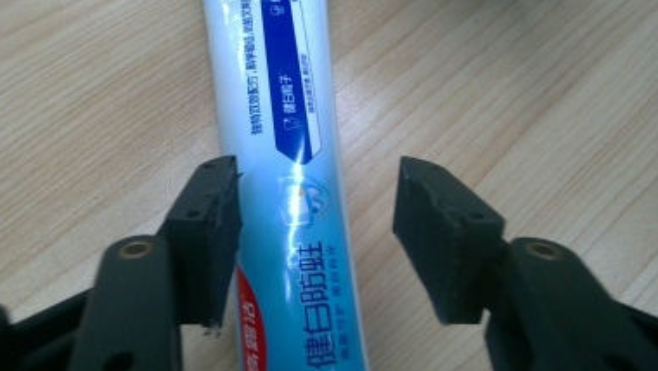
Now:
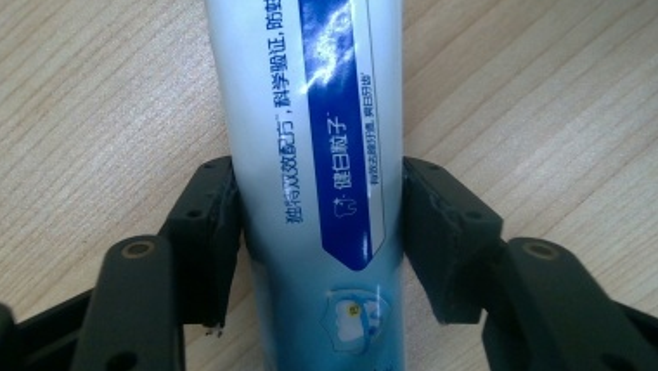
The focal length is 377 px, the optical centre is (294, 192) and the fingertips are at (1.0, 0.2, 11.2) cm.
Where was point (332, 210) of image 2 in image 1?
[283, 126]
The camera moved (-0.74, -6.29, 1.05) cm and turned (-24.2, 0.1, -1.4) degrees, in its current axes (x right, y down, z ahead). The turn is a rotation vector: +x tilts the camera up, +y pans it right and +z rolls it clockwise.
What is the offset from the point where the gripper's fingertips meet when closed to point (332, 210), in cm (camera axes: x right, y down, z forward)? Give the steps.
Same point in image 1: (283, 126)
Lens distortion: small
Without the rotation = (283, 126) rotated by (24.2, -0.1, 1.4) degrees = (284, -64)
Shift in y = -64 − 210 = -274 px
Pixels from centre = -64 − 192 = -256 px
Depth = (focal length × move down − pixels from centre × move ahead) / shift = (377 × (-6.29) − (-256) × 1.05) / (-274) = (-2371.33 − (-268.8)) / (-274) = -2102.53 / (-274) = 7.7 cm
Right of the camera = (x − centre x) × depth / focal length = (332 − 294) × 7.7 / 377 = 0.8 cm
Down from the camera = (y − centre y) × depth / focal length = (210 − 192) × 7.7 / 377 = 0.4 cm
From the fingertips = (right, down, depth) − fingertips = (0.8, 0.4, 7.7) − (1.0, 0.2, 11.2) = (-0.2, 0.2, -3.5) cm
Is that point where the fingertips would close? maybe
